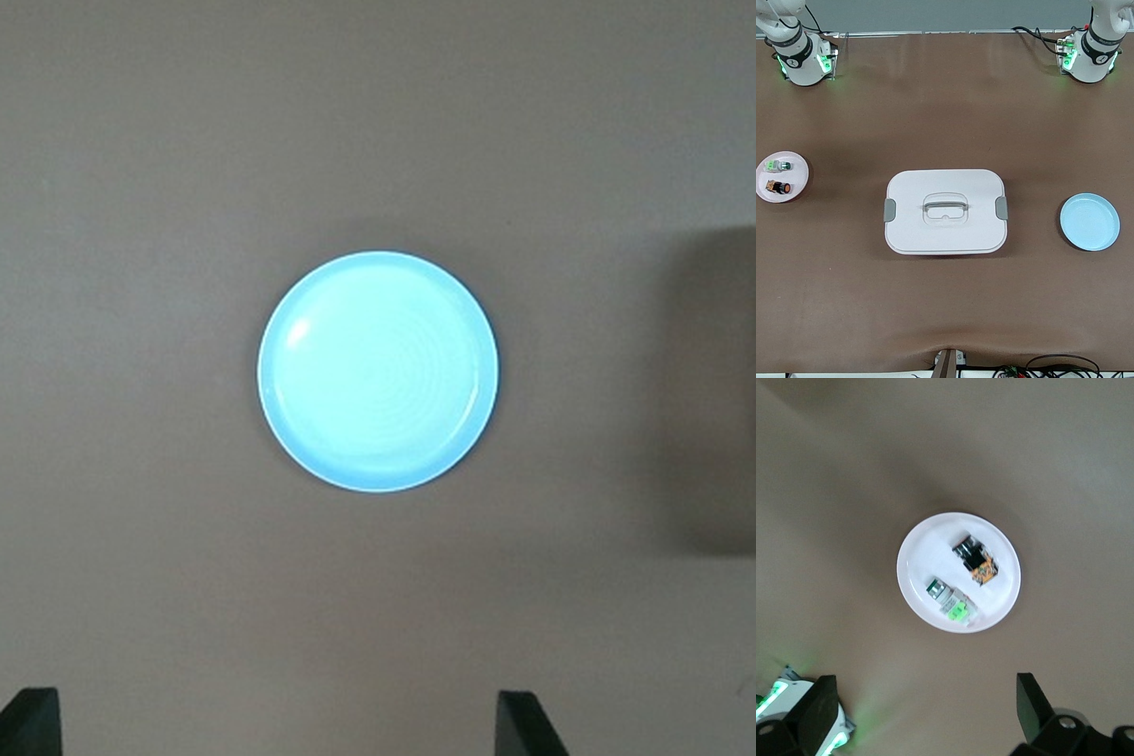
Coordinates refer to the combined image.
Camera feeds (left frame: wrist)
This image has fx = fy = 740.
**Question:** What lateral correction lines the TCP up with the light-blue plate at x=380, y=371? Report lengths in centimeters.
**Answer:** Right by 5.4 cm.

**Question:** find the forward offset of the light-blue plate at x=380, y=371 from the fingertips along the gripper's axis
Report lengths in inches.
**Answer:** Approx. 16.9 in.

